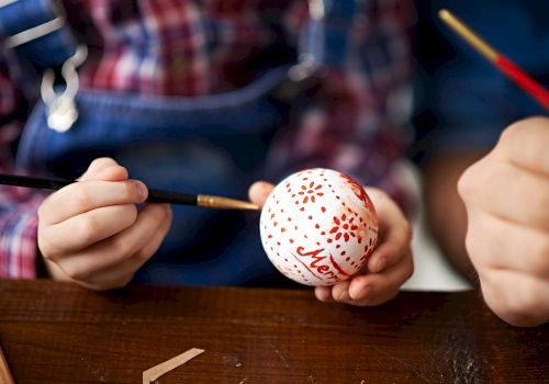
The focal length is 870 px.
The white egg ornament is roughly 58 mm across.
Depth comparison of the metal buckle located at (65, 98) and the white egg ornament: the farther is the metal buckle.
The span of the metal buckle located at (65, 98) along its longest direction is 60 mm.
